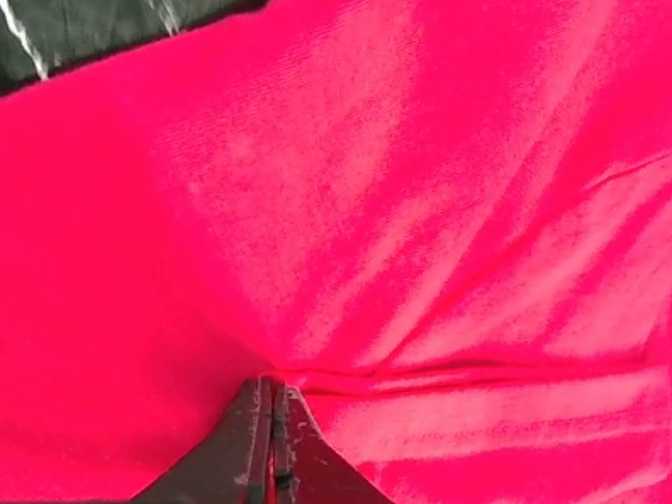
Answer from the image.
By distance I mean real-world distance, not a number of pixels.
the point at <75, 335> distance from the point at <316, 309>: 5.2 centimetres.
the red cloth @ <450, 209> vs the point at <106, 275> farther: The red cloth @ <450, 209>.
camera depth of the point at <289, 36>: 13.0 centimetres.
